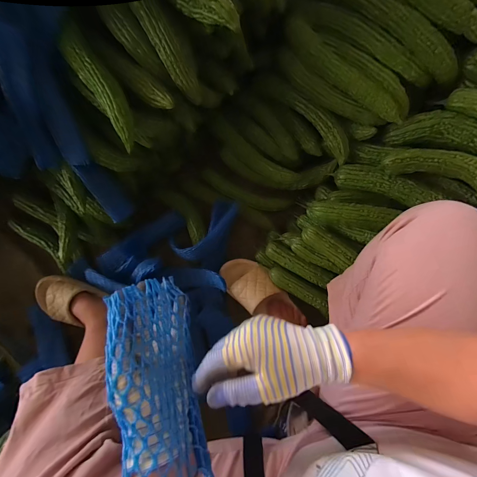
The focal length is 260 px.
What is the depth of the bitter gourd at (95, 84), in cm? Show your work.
Edge pixels: (62, 30), (134, 137)
Actual span ~ 21.1 cm
Span in pixels = sqrt((134 - 62)**2 + (137 - 30)**2) = 129 px
Depth = focal length * actual span / span in pixels = 260 * 21.1 / 129 = 42.5 cm
